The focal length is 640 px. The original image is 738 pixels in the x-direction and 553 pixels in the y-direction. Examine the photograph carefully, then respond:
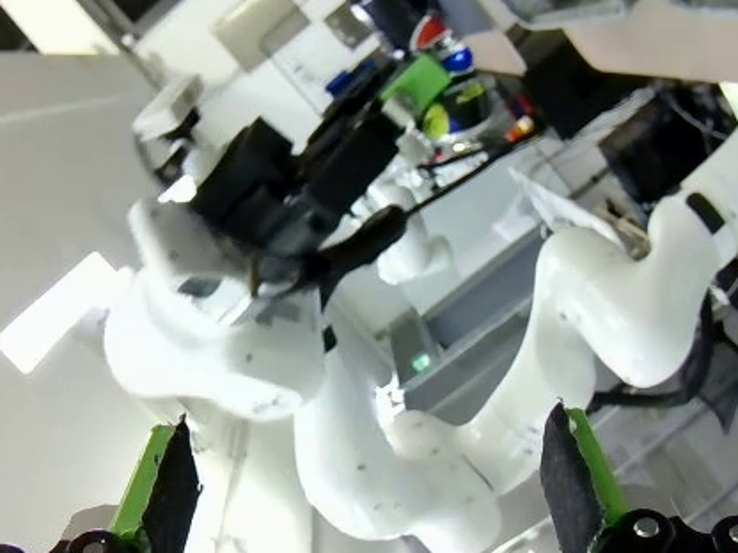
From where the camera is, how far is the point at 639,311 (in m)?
0.673

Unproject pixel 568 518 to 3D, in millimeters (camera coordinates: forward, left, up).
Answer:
(119, -40, -48)

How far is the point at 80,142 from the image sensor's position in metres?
3.533

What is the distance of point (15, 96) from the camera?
314.3 centimetres

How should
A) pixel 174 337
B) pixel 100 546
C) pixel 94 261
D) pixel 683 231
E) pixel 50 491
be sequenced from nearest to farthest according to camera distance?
pixel 100 546
pixel 174 337
pixel 683 231
pixel 50 491
pixel 94 261

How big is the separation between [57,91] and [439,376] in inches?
142.92

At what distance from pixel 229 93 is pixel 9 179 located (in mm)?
3130

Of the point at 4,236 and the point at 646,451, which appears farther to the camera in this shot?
the point at 646,451

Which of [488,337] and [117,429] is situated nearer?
[117,429]

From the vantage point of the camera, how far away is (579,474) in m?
0.116

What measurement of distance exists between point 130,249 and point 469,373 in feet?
9.566

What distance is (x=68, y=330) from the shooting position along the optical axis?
2.362 meters

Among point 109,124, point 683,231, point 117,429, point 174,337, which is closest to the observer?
point 174,337

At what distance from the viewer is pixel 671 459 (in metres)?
2.920

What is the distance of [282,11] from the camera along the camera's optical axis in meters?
5.410

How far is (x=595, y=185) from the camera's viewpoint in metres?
2.959

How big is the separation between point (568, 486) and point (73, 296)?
2.738 meters

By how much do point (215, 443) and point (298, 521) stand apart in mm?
569

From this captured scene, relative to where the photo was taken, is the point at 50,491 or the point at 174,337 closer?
the point at 174,337

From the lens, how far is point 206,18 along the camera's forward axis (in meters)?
5.375

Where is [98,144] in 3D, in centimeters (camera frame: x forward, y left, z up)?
(372.8, 166.4, 81.7)

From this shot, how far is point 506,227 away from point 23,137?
2.419 meters

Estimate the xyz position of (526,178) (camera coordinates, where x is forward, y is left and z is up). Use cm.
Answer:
(255.7, -63.6, 39.2)
